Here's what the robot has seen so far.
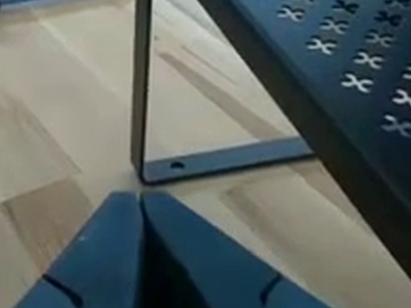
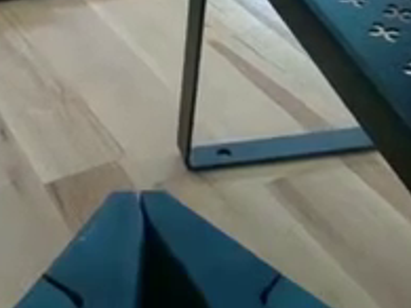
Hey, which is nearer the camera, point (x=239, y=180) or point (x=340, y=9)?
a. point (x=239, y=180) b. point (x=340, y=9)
b
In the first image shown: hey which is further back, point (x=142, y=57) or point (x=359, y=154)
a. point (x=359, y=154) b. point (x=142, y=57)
b
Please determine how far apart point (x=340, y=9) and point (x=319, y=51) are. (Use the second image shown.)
12mm
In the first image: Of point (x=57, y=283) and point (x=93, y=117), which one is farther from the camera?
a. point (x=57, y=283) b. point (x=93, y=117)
b
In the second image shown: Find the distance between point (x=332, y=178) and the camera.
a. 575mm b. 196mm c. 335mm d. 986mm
c
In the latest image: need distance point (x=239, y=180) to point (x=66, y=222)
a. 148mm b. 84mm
b
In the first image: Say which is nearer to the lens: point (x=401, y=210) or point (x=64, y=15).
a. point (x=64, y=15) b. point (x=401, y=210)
b
